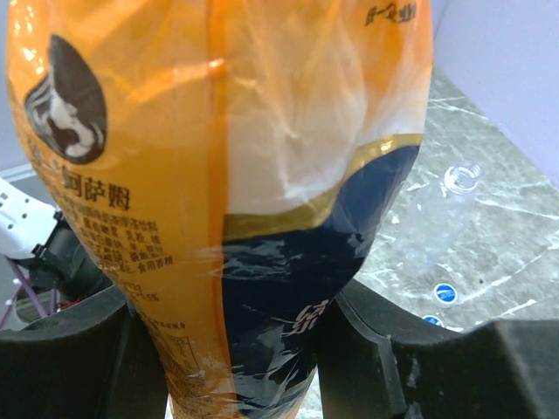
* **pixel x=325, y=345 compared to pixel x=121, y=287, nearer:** pixel x=121, y=287
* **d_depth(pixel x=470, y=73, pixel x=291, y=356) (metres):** 0.651
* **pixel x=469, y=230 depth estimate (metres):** 0.592
